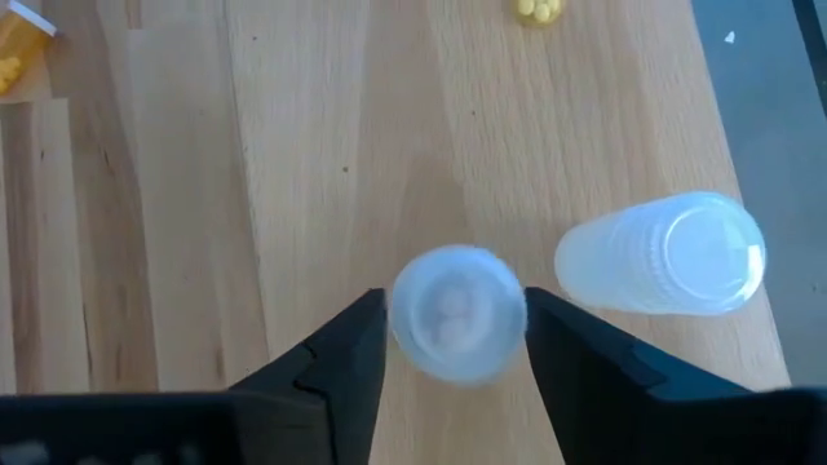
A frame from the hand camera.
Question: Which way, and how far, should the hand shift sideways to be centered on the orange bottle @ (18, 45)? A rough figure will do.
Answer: Left: 29cm.

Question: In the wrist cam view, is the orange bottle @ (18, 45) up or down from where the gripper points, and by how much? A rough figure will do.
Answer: Up: 8cm.

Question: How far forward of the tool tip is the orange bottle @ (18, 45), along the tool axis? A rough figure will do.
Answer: Around 22cm.

